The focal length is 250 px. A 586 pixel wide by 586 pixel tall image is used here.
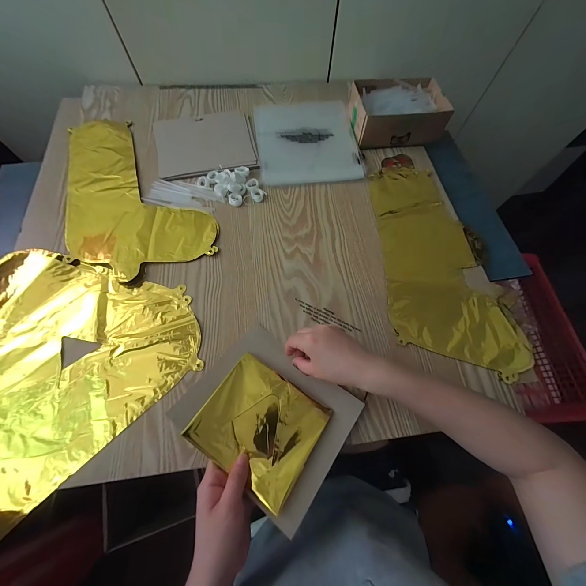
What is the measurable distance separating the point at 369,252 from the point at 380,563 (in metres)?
0.40

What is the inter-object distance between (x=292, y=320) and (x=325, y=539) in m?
0.27

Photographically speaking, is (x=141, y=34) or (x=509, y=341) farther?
(x=141, y=34)

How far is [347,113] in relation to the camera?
581 mm

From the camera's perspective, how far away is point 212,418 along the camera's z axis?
1.010ft

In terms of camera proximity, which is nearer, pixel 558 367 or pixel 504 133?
pixel 558 367

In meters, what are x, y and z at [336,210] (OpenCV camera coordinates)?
(0.085, -0.160, 0.493)

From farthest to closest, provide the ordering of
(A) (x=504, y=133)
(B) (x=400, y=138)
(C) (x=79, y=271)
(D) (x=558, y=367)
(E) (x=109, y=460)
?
(A) (x=504, y=133), (D) (x=558, y=367), (B) (x=400, y=138), (C) (x=79, y=271), (E) (x=109, y=460)

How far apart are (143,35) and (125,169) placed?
1.032 feet

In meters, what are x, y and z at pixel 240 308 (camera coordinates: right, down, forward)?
(-0.084, 0.025, 0.404)

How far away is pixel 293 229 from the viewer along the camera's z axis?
0.47m

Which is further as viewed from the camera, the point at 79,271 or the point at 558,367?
the point at 558,367

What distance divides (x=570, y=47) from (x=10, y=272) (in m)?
1.72

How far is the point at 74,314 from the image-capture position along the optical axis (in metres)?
0.40

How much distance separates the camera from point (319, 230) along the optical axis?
0.47 meters

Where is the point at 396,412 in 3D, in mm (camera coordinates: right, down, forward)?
(142, 165, 349)

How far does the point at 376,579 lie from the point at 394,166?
627mm

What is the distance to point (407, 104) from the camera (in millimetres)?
546

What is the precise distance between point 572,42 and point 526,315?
966mm

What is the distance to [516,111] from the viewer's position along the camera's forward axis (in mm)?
1086

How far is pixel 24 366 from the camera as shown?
35.8 cm

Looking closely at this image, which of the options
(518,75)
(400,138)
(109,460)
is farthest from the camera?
(518,75)

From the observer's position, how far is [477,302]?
16.16 inches
